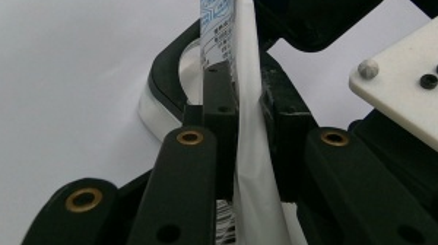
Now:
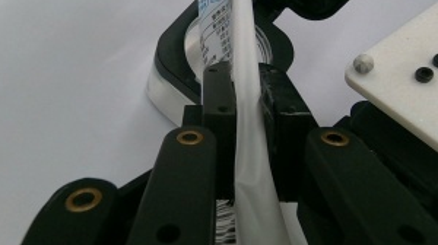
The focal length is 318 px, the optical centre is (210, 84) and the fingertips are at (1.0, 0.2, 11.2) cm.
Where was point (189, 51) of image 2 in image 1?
[183, 73]
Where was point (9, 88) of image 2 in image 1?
[1, 96]
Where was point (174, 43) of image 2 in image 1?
[169, 64]
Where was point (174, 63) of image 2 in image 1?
[167, 84]
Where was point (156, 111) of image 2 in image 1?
[147, 130]
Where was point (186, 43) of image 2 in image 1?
[180, 65]
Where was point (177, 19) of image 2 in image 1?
[174, 41]
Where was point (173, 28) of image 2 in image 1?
[169, 50]
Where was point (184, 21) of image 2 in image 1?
[181, 43]
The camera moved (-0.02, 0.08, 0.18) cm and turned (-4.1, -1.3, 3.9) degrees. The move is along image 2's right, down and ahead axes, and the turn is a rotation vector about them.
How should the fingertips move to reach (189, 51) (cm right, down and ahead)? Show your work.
Match in image 1: (183, 73)
Lens distortion: small
Corrected for the turn = (183, 73) rotated by (4.1, 1.3, -3.9) degrees = (189, 52)
Parallax in y = 52 - 51 = 1 px, too small to triangulate
Estimated depth ≈ 18.7 cm
Right of the camera = (x - centre x) · depth / focal length = (189 - 210) · 18.7 / 318 = -1.2 cm
Down from the camera = (y - centre y) · depth / focal length = (51 - 84) · 18.7 / 318 = -1.9 cm
Offset = (right, down, depth) - fingertips = (-1.2, -1.9, 18.7) - (1.0, 0.2, 11.2) = (-2.2, -2.1, 7.5) cm
Is that point where the fingertips would close? no
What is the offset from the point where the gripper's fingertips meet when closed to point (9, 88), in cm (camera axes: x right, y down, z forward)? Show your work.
Match in image 1: (1, 96)
Lens distortion: small
Corrected for the turn = (1, 96) rotated by (4.1, 1.3, -3.9) degrees = (12, 87)
Parallax in x = 12 - 9 = 3 px, too small to triangulate
Estimated depth ≈ 23.0 cm
Right of the camera ≈ -14.7 cm
Down from the camera ≈ 0.3 cm
Offset = (right, down, depth) - fingertips = (-14.7, 0.3, 23.0) - (1.0, 0.2, 11.2) = (-15.7, 0.1, 11.8) cm
Is that point where the fingertips would close? no
